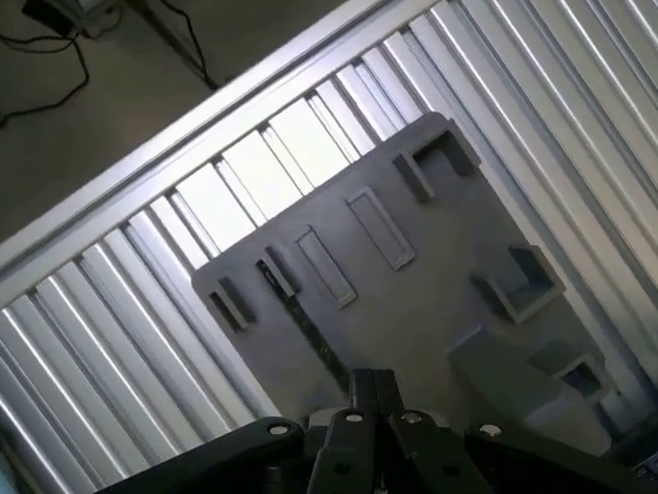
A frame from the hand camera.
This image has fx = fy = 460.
**Question:** Guess how far the thin dark strip at (304,319) is from the lens. A rough figure will do. Spell it out.
**Answer:** Thirty-one centimetres.

**Question:** I'd like the distance from the camera to the tray at (432,284). A rough figure will do. Spell it out.
**Answer:** Thirty-one centimetres.

**Question:** Need depth of pixel (454,304) from the camera. A rough figure will do. Spell it out.
**Answer:** Thirty-one centimetres.

